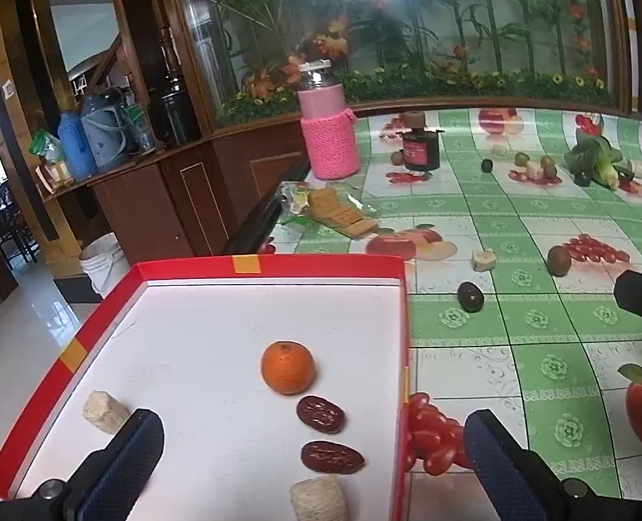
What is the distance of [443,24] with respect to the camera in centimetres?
110.6

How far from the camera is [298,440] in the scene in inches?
7.18

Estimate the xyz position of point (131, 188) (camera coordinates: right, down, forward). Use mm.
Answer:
(-808, -333, 1378)

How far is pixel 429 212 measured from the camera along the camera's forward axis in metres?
0.404

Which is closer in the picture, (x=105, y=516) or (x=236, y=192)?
(x=105, y=516)

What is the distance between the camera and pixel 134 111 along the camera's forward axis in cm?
136.1

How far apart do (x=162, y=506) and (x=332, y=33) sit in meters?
1.411

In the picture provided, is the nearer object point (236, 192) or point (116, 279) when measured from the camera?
point (236, 192)

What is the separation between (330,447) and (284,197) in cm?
32.6

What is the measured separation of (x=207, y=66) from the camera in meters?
1.293

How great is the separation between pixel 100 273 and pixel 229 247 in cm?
159.8

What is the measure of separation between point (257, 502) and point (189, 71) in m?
1.511

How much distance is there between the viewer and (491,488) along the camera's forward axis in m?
0.077

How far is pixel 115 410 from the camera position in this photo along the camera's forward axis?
7.42 inches

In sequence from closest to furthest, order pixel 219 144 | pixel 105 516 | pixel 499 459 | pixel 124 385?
pixel 105 516 < pixel 499 459 < pixel 124 385 < pixel 219 144

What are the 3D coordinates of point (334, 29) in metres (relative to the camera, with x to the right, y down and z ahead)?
(0.054, -0.870, 1.147)

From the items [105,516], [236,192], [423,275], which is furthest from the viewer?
[236,192]

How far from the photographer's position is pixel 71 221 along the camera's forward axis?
1.658 m

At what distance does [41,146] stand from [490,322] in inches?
77.50

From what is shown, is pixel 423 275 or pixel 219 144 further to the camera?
pixel 219 144

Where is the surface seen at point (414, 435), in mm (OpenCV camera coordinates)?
(53, 97, 180)

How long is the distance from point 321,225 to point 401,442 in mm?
300

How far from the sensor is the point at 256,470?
168 millimetres
